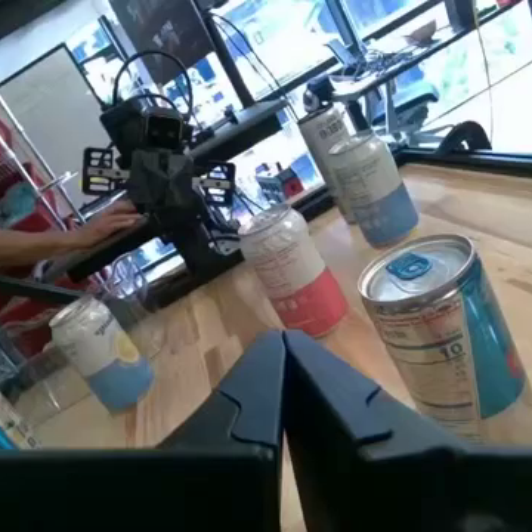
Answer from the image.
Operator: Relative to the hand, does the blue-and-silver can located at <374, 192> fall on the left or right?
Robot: right
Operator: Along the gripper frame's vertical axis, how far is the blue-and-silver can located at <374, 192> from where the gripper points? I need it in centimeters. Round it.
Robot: 5 down
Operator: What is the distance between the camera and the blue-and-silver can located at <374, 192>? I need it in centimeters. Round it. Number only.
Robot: 52
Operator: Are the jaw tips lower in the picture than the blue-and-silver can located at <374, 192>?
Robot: yes
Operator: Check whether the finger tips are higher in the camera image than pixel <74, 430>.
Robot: yes
